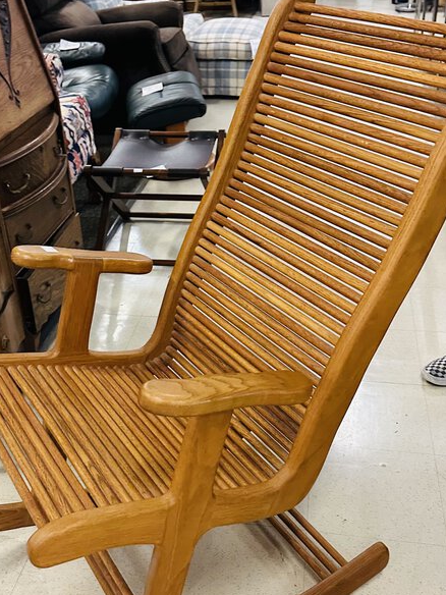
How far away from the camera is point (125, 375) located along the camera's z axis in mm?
1732

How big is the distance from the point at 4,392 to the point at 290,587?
801mm

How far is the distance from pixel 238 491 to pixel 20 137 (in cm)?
149

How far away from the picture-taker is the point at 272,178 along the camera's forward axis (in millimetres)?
1738

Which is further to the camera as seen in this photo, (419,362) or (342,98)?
(419,362)

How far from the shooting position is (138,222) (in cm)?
356

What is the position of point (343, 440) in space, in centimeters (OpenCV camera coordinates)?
(36, 43, 217)

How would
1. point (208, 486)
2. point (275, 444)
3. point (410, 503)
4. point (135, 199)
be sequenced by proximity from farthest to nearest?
point (135, 199), point (410, 503), point (275, 444), point (208, 486)

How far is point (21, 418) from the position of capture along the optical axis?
57.2 inches

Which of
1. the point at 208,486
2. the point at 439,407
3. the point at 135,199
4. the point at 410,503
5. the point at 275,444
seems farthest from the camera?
the point at 135,199

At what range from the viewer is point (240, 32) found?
5295mm

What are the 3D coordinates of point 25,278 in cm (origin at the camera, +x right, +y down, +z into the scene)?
(-62, -6, 228)

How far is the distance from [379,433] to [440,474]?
22 centimetres

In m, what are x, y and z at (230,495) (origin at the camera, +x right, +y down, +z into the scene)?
(0.01, 0.36, 1.32)

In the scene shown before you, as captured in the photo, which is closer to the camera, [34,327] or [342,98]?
[342,98]

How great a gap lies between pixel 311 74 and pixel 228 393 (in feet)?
2.81

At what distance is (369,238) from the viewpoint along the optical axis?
1.47 m

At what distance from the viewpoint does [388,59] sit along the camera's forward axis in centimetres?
150

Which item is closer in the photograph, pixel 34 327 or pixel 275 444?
pixel 275 444

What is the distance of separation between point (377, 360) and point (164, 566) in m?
1.42

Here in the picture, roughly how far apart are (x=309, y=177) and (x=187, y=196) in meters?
1.52

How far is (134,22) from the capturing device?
4454 mm

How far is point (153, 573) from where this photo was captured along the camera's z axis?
1.29 meters
